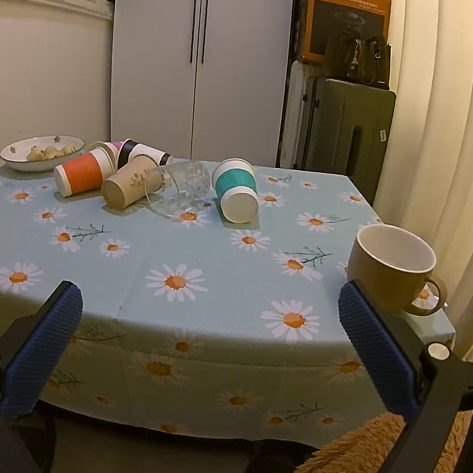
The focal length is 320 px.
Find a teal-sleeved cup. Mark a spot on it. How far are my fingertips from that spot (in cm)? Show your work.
Where the fingertips would meet: pixel (210, 285), depth ≈ 12.9 cm
Teal-sleeved cup: pixel (233, 178), depth ≈ 48.4 cm
Forward = object depth − fingertip depth = 48.4 − 12.9 = 35.5 cm
Right of the fingertips ≈ 3.7 cm
Down from the fingertips ≈ -6.4 cm
Distance = √(forward² + right² + down²) = √(35.5² + 3.7² + (-6.4)²) = 36.3 cm
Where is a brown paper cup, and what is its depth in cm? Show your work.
Location: (140, 176)
Opposite edges: (103, 196), (158, 167)
Size in pixels = √((158 − 103)² + (196 − 167)²) = 62 px
Real size ≈ 10.1 cm
Distance from the camera = focal length × real size / size in pixels = 320 × 10.1 / 62 = 52.1 cm
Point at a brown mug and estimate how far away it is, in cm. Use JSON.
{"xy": [384, 270], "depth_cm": 27.6}
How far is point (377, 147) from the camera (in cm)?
126.3
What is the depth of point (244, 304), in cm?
31.8
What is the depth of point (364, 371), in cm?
27.3
